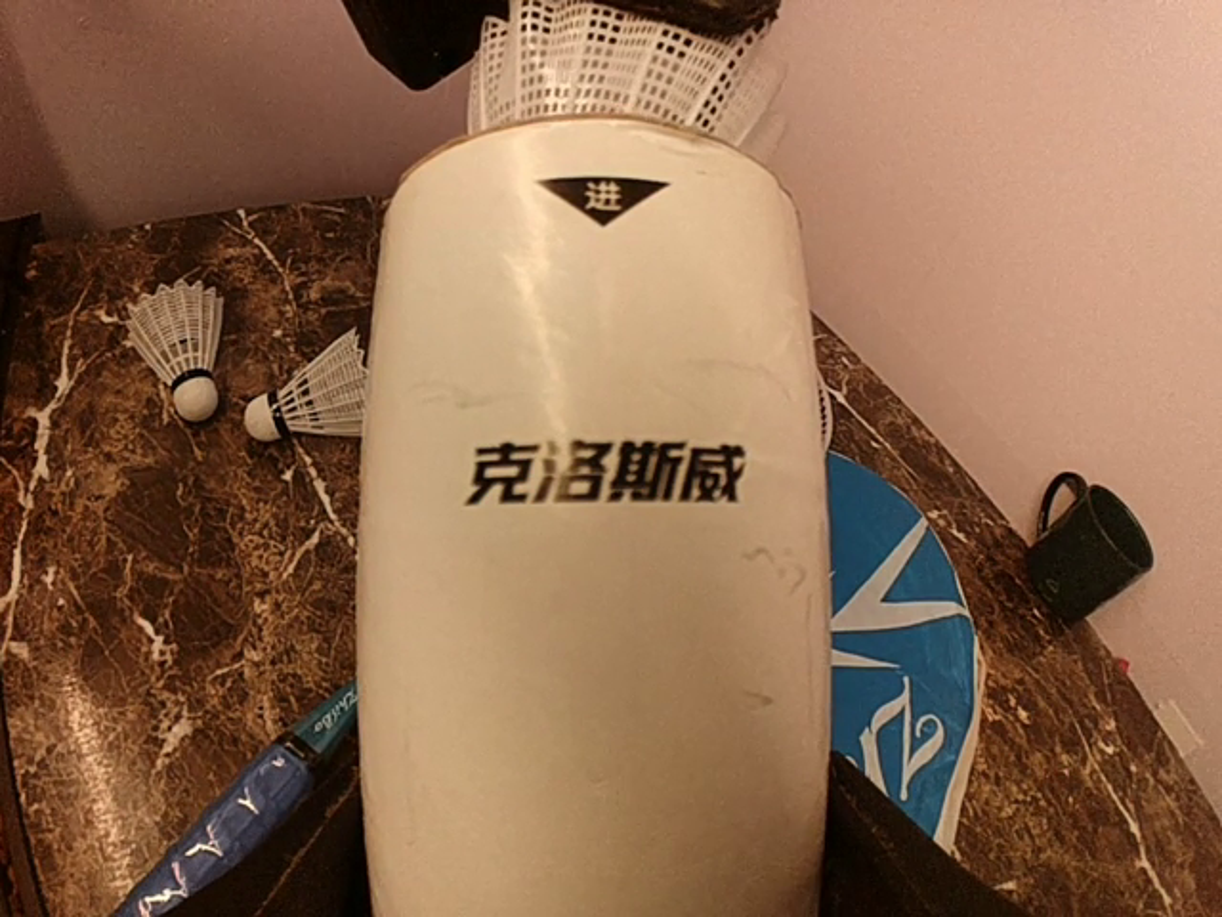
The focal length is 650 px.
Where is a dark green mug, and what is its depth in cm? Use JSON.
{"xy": [1093, 553], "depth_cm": 40.2}
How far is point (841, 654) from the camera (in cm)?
34.1
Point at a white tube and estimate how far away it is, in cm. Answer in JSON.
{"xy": [596, 696], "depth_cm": 5.8}
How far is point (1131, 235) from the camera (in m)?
0.393
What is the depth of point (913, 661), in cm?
34.5
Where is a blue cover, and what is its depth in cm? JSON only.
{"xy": [905, 658], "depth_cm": 34.6}
